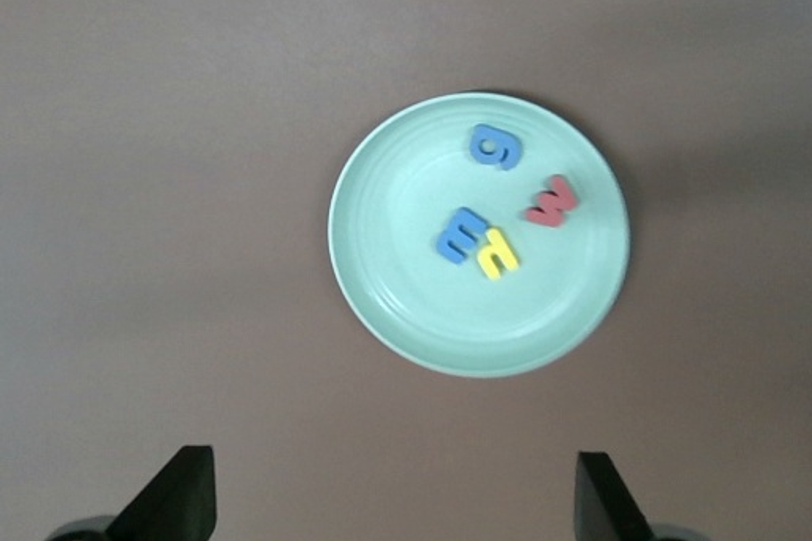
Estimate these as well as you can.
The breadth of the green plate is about 199 mm.
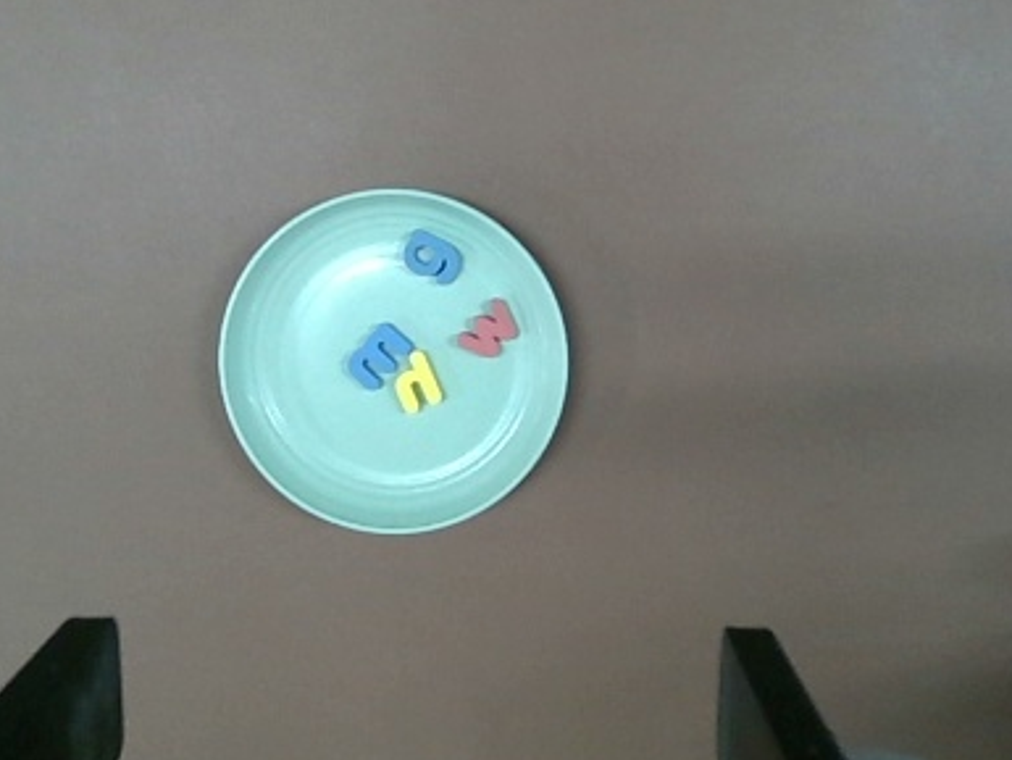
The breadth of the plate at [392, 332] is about 198 mm.
